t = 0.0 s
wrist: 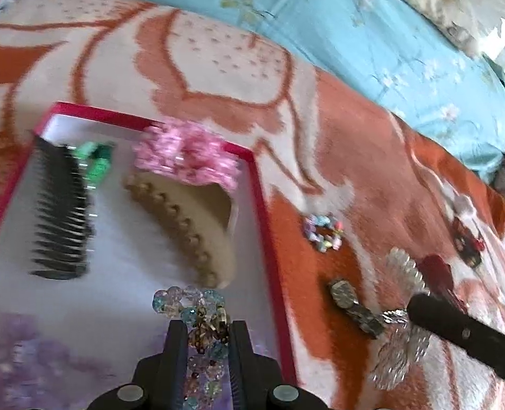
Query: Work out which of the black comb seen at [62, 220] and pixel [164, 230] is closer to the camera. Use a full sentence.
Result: Of the black comb seen at [62, 220] and pixel [164, 230], the camera is closer to the black comb seen at [62, 220].
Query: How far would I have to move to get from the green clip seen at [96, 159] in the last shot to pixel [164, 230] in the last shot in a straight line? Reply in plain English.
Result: Straight-line distance, the green clip seen at [96, 159] in the last shot to pixel [164, 230] in the last shot: 8.8 cm.
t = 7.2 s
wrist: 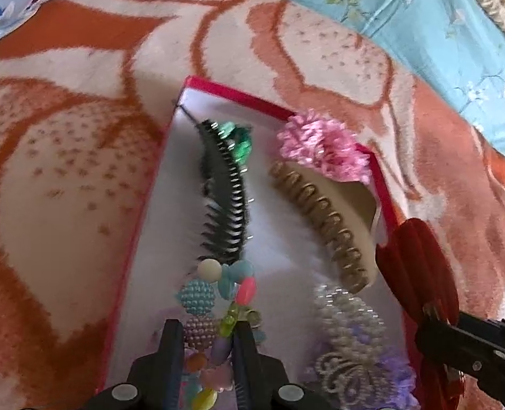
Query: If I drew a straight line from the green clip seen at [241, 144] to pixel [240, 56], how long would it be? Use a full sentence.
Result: Between the green clip seen at [241, 144] and pixel [240, 56], the distance is 17.0 cm.
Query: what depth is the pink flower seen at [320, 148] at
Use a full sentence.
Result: The camera sees the pink flower seen at [320, 148] at a depth of 28.4 cm.
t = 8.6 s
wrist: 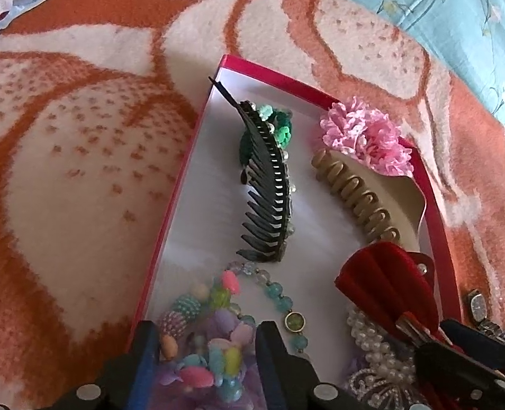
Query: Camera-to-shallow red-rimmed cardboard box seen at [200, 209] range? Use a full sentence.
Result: Seen from the camera, the shallow red-rimmed cardboard box seen at [200, 209] lies at a depth of 18.3 cm.
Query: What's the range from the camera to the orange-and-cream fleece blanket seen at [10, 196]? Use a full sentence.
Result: The orange-and-cream fleece blanket seen at [10, 196] lies at roughly 14.2 cm from the camera.
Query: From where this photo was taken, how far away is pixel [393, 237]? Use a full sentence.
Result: The depth of pixel [393, 237] is 20.7 cm.
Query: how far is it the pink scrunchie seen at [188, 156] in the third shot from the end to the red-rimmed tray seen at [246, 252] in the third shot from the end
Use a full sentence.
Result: The Euclidean distance from the pink scrunchie seen at [188, 156] in the third shot from the end to the red-rimmed tray seen at [246, 252] in the third shot from the end measures 9.9 cm.
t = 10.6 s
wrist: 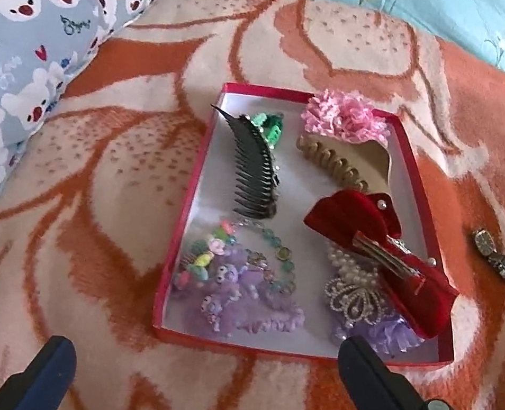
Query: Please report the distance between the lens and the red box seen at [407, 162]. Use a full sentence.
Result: The camera is separated from the red box seen at [407, 162] by 32.2 cm.
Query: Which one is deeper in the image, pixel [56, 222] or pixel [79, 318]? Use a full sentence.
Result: Of pixel [79, 318] and pixel [56, 222], the one with the larger depth is pixel [56, 222].
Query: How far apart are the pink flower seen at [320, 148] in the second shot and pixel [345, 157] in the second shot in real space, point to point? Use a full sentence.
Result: Measured point to point, the pink flower seen at [320, 148] in the second shot and pixel [345, 157] in the second shot are 2.4 cm apart.
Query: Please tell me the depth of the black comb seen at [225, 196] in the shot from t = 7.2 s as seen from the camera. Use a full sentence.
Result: The black comb seen at [225, 196] in the shot from t = 7.2 s sits 20.9 cm from the camera.
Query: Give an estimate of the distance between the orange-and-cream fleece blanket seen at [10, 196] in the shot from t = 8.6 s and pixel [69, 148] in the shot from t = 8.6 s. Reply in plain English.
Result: Straight-line distance, the orange-and-cream fleece blanket seen at [10, 196] in the shot from t = 8.6 s to pixel [69, 148] in the shot from t = 8.6 s: 4.8 cm.
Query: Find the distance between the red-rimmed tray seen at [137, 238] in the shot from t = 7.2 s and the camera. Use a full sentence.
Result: The camera depth at the red-rimmed tray seen at [137, 238] in the shot from t = 7.2 s is 17.0 cm.
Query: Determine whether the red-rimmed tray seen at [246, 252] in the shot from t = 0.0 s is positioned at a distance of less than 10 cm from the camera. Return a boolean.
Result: false
